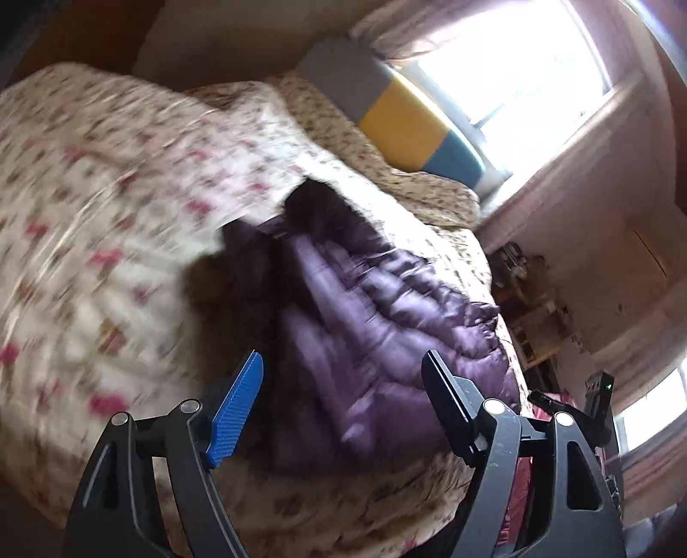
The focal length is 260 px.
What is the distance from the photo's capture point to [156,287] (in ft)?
0.600

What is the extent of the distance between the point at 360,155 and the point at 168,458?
43.38 inches

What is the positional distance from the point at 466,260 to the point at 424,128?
65.6 centimetres

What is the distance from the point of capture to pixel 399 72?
973mm

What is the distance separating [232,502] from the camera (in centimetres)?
12.8

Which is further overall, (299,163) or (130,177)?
(299,163)

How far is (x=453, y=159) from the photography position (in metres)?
1.138

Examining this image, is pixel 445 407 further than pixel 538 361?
No

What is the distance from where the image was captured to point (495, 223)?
58.53 inches

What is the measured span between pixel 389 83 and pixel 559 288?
262.5cm

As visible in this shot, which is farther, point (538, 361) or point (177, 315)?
point (538, 361)

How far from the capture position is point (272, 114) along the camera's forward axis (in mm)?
611

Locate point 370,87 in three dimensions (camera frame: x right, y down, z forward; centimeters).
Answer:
(10.5, -81.5, 85.3)

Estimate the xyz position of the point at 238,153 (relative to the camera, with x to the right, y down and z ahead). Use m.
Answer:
(-0.169, -0.216, 0.361)

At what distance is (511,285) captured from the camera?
1635mm

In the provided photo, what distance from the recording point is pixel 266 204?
13.51 inches

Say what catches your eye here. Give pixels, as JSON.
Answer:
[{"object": "bright window", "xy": [515, 64]}, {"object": "purple quilted puffer jacket", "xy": [386, 309]}, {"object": "floral quilt", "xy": [107, 193]}]

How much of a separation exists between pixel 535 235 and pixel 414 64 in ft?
5.463
